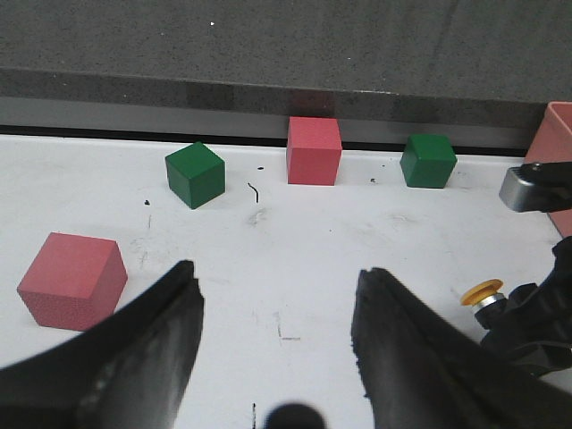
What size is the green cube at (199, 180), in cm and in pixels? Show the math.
Real size: about 6.6 cm
Endpoints: (183, 148), (209, 200)
Size in pixels = sqrt((209 - 183)^2 + (200 - 148)^2) = 58 px
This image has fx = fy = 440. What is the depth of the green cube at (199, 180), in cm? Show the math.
Depth = focal length * real size / size in pixels = 440 * 6.6 / 58 = 50.1 cm
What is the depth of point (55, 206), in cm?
48.8
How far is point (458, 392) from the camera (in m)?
0.07
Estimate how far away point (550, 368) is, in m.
0.29
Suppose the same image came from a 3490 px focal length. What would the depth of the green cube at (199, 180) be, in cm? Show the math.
Depth = focal length * real size / size in pixels = 3490 * 6.6 / 58 = 397.1 cm
